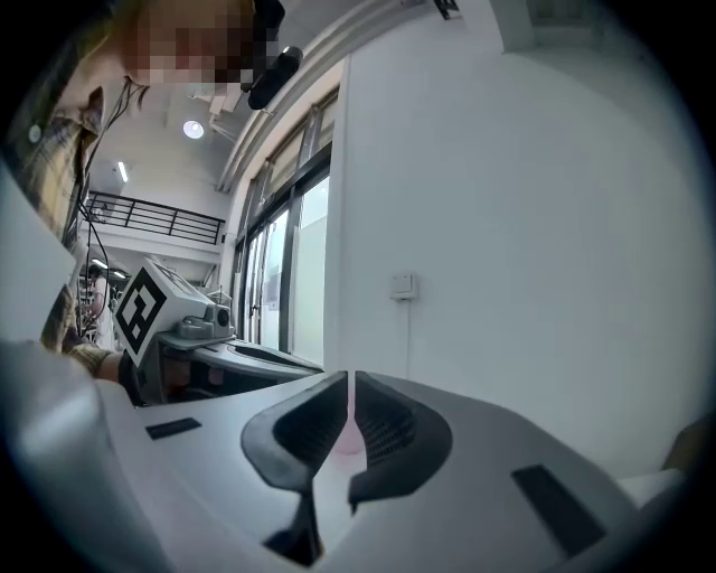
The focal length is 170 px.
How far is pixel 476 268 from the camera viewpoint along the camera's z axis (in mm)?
409

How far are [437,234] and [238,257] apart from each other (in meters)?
3.820

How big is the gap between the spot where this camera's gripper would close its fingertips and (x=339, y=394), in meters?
0.018

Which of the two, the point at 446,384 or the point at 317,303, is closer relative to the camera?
the point at 446,384

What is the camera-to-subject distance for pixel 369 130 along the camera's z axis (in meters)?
0.710

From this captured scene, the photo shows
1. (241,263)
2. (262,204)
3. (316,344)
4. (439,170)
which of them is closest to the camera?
(439,170)

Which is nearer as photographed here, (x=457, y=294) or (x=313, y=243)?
(x=457, y=294)

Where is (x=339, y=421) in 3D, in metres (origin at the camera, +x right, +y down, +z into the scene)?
(-0.010, 0.088, 0.093)

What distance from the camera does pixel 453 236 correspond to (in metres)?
0.454

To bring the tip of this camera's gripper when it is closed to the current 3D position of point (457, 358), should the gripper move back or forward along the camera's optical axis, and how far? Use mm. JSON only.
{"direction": "forward", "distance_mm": 304}

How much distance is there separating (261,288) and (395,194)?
83.37 inches

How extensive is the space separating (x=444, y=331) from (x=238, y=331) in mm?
3112

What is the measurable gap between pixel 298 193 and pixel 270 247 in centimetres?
82.4

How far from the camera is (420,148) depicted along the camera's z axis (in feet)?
1.750

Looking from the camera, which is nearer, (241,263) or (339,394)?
(339,394)

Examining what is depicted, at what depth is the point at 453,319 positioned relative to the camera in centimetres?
43.4

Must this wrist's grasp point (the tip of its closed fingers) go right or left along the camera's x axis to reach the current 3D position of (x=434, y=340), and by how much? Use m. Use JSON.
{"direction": "right", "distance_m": 0.242}

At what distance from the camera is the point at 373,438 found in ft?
0.270

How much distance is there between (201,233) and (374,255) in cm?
478.6

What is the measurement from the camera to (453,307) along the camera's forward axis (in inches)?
17.25

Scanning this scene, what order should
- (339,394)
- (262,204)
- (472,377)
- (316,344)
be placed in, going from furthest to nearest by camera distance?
(262,204)
(316,344)
(472,377)
(339,394)

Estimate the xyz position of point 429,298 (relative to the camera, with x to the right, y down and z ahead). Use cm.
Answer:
(22.5, 3.3, 48.7)

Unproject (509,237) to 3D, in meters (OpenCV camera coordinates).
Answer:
(0.419, -0.134, 0.353)

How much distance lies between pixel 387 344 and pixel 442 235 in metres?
0.395

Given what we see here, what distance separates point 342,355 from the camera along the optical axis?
66.5cm

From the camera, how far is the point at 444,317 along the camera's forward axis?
1.478 ft

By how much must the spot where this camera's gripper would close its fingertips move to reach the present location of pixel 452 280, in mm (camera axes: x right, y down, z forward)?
(289, -73, 342)
